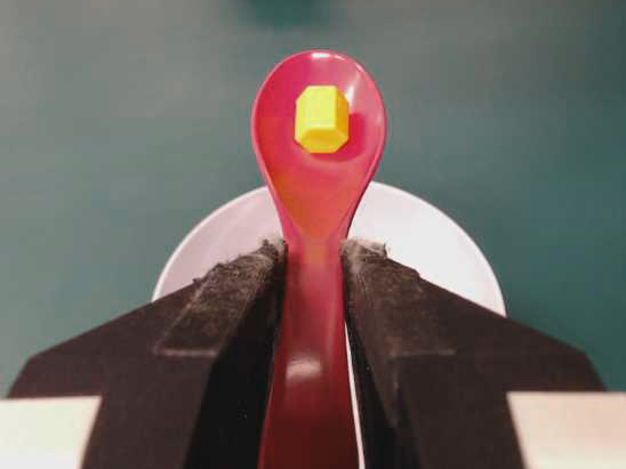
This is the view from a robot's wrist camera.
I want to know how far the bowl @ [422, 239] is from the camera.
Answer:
368 millimetres.
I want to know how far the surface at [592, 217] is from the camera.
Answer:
434 millimetres.
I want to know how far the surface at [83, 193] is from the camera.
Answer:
453 millimetres.
